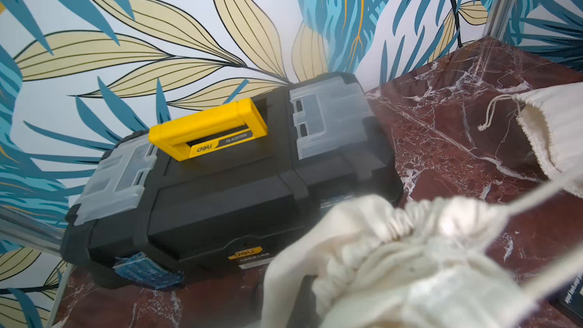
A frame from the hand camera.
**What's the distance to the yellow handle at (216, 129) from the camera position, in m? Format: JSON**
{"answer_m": 0.260}

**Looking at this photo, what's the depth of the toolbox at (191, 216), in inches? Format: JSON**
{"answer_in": 9.8}

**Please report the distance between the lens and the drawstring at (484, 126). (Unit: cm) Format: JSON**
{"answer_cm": 44.4}

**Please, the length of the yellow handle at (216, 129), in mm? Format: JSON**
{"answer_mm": 125}

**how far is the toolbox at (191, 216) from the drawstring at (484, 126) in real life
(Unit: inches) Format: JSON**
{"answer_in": 20.4}

